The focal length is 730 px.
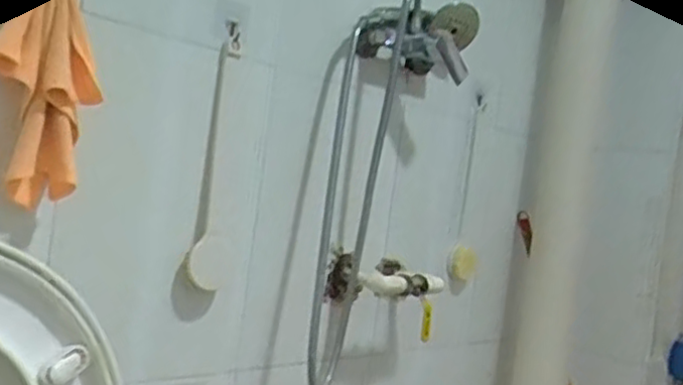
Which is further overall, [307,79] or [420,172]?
[420,172]

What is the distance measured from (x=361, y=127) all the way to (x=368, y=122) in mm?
19

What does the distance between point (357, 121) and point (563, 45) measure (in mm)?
532

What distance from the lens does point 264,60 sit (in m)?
1.022

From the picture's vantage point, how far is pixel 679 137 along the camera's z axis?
4.769 feet

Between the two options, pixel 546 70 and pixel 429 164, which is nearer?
pixel 429 164

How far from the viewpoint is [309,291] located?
1.033 m

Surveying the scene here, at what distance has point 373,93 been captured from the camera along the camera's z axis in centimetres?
111.9

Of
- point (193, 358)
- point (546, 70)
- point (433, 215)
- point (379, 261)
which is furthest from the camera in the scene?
point (546, 70)

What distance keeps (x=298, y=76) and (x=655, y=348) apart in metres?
0.962

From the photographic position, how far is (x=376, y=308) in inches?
50.26

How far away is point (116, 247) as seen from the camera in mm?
861

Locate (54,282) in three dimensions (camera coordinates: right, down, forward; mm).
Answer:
(-215, 68, 545)

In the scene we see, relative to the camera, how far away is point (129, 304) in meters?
0.889

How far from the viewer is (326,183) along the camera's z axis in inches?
41.74

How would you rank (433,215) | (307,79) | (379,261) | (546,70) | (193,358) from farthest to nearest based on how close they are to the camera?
1. (546,70)
2. (433,215)
3. (379,261)
4. (307,79)
5. (193,358)

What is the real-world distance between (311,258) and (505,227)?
0.542m

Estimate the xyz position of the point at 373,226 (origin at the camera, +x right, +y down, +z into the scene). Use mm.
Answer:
(53, 57, 1220)

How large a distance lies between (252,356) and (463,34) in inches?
24.96

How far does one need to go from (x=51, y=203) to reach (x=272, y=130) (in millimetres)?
343

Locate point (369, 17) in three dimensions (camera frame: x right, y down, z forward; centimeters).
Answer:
(4.3, -27.1, 112.5)

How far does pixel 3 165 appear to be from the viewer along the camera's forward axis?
2.574 ft

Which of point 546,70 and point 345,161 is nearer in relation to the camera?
point 345,161
